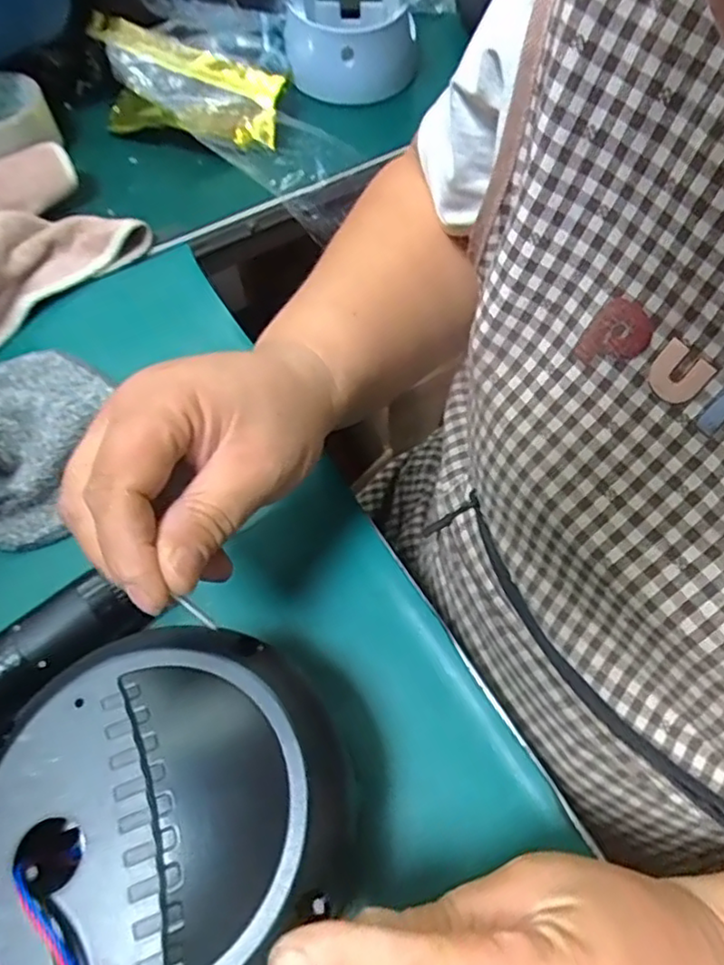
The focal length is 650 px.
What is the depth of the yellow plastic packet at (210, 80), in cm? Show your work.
Edges: (90, 32), (279, 100)
Physical span ≈ 15.6 cm
Apparent span = √((279 − 90)² + (100 − 32)²) = 201 px
Depth = focal length × physical span / apparent span = 650 × 15.6 / 201 = 50.4 cm
